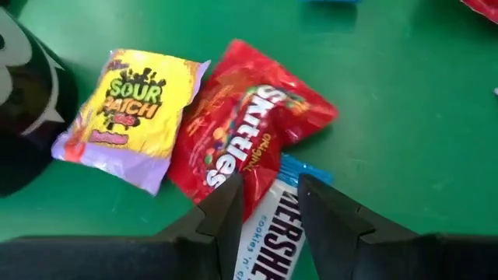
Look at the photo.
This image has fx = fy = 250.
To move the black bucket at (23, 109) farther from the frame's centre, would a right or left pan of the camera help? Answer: Right.
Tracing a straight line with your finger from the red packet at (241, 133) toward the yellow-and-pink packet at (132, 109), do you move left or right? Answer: Left.
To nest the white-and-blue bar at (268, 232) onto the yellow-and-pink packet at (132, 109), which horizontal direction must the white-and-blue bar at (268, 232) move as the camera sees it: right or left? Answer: Left.
